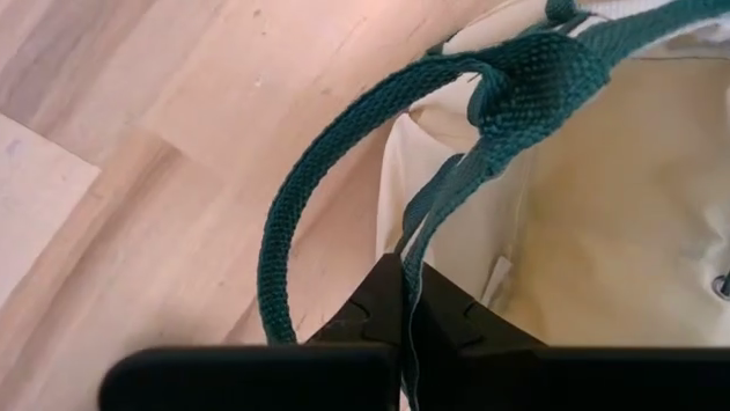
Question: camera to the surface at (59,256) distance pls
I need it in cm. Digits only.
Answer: 16.5

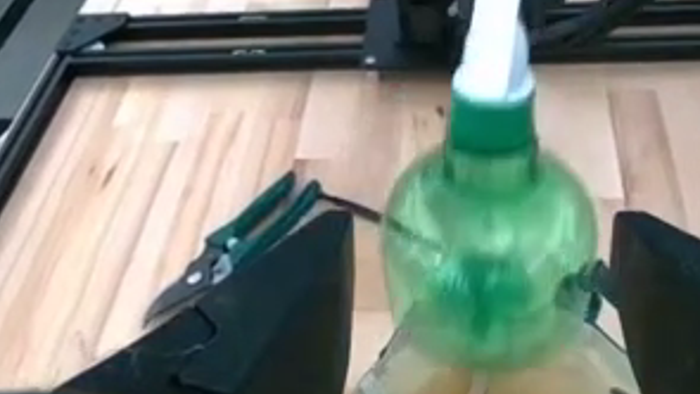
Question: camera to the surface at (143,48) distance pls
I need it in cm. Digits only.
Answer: 80.0

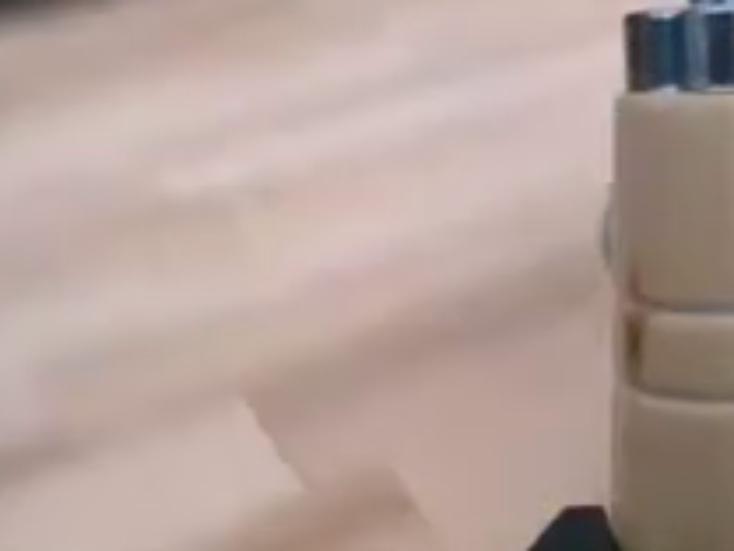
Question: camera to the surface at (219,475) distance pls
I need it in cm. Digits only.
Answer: 34.6

